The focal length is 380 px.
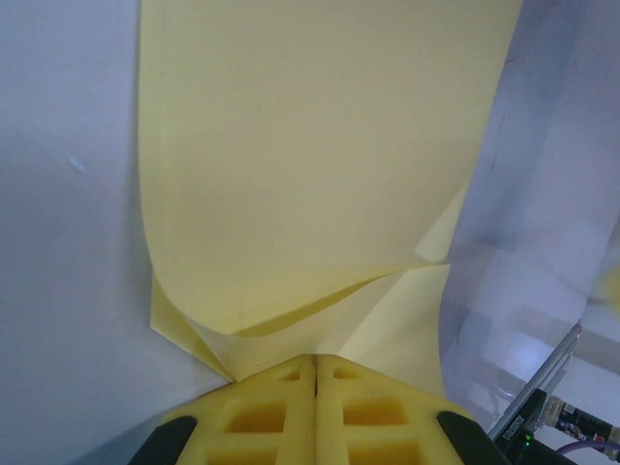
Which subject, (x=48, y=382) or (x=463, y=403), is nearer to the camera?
(x=48, y=382)

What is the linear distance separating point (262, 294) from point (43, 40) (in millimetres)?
51

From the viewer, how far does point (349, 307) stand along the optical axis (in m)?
0.096

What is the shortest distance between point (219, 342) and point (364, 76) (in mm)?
59

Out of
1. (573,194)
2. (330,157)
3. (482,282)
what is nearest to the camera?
(330,157)

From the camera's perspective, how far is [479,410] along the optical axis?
24.6cm

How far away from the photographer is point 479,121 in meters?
0.117

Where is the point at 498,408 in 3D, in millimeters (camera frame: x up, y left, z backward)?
(-135, -146, -293)

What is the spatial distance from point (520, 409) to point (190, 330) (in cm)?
41.0

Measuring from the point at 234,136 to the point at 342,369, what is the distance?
0.175 feet

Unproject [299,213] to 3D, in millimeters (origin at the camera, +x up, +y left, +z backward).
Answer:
(4, 2, -75)

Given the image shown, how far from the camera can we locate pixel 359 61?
0.075 m

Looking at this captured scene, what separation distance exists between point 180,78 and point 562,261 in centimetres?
32.2

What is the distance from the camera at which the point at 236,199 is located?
6.4cm

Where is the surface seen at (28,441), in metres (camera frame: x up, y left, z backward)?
(-0.028, 0.038, -0.052)

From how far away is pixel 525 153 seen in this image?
0.158 meters

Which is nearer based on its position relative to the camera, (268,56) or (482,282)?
(268,56)

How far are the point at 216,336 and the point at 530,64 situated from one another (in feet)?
0.459

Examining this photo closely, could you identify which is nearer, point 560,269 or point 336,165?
point 336,165

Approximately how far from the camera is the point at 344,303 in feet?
0.307

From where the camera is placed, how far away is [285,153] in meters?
0.069

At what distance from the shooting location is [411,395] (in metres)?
0.070

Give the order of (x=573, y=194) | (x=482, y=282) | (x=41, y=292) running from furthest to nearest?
(x=573, y=194)
(x=482, y=282)
(x=41, y=292)
